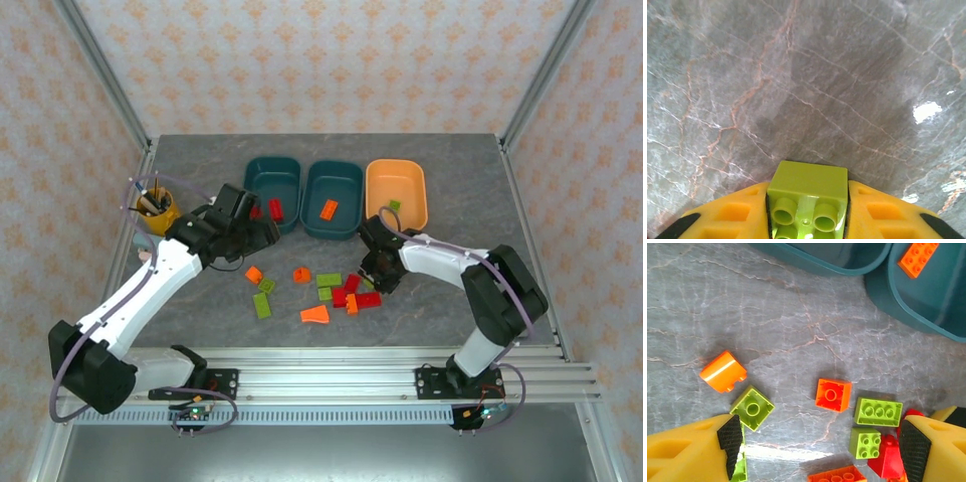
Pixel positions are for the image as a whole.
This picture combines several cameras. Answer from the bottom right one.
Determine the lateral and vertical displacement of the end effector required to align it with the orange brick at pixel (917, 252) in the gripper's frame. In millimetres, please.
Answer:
right 127 mm, then up 40 mm
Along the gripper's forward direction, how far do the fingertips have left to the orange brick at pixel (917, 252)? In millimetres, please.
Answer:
approx. 260 mm
